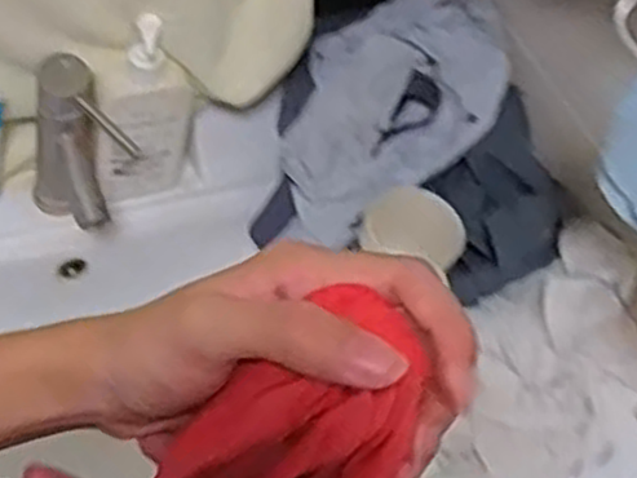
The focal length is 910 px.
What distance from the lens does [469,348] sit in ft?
0.963

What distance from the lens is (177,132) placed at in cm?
82.9

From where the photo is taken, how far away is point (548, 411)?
2.556 feet

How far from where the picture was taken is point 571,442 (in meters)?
0.784

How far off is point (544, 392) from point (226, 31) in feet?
1.253

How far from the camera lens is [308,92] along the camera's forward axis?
2.827 feet

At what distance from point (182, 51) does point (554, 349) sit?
1.259 feet

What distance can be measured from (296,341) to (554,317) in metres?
0.581

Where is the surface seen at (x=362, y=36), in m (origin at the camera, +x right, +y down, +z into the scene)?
(0.033, -0.180, 0.849)

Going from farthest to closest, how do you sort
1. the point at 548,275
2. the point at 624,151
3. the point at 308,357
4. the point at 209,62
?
the point at 548,275, the point at 209,62, the point at 624,151, the point at 308,357

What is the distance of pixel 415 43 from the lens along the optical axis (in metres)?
0.848

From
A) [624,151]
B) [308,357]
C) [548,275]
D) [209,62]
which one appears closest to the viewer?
[308,357]

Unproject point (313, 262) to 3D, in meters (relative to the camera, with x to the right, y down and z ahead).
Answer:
(-0.004, 0.008, 0.311)

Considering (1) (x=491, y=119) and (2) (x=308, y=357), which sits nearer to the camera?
(2) (x=308, y=357)

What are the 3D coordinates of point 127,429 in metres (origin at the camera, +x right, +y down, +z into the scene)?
(-0.068, 0.068, 0.321)

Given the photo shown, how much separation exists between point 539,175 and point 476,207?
0.058 metres

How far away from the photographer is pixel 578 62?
2.774ft

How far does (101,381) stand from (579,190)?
63.1cm

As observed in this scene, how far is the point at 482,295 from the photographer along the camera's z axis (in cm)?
85.0

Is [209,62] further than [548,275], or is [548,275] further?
[548,275]

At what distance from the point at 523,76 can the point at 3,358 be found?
2.167 feet

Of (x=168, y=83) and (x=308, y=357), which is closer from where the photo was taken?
(x=308, y=357)

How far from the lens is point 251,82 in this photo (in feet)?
2.618
